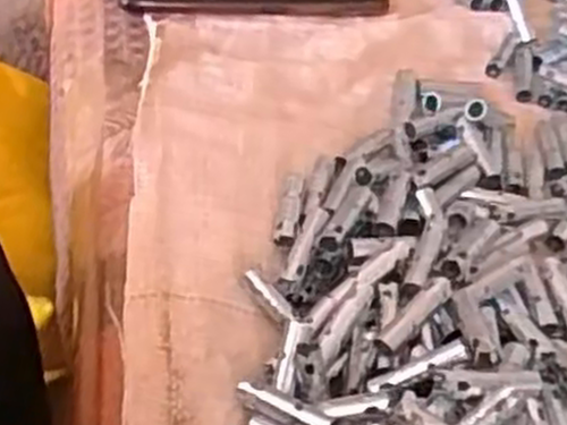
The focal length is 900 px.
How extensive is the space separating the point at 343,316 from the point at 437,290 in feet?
0.13

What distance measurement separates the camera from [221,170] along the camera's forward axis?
42.7 cm

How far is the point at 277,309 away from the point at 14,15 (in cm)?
61.4

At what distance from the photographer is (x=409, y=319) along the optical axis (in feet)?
1.20

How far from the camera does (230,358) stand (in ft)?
1.19

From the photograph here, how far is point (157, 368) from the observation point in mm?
348

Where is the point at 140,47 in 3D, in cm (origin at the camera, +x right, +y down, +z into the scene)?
(-8.2, -9.4, 51.4)

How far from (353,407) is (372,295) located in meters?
0.06

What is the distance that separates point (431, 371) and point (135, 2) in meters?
0.30

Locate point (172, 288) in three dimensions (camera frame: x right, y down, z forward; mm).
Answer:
(-46, 32, 372)

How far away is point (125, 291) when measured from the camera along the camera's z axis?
0.37 m

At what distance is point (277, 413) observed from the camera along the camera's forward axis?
340 millimetres

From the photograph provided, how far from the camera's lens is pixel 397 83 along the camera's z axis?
0.51 metres

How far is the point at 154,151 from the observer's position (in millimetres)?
412

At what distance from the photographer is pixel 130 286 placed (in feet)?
1.22

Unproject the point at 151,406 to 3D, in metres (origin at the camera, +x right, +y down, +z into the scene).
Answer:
(-0.050, 0.073, 0.339)
